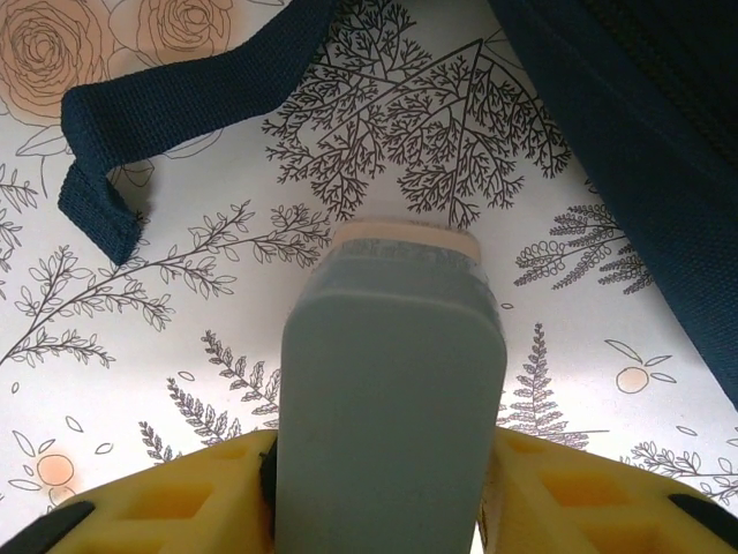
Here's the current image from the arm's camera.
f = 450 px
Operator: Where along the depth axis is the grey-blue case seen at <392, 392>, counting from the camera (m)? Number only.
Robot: 0.065
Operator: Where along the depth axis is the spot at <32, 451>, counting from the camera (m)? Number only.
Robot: 0.145
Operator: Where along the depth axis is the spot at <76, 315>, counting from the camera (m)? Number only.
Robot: 0.137
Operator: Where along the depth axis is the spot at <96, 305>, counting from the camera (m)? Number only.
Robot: 0.136
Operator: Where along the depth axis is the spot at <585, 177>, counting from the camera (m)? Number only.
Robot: 0.118
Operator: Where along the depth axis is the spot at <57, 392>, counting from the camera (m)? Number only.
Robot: 0.141
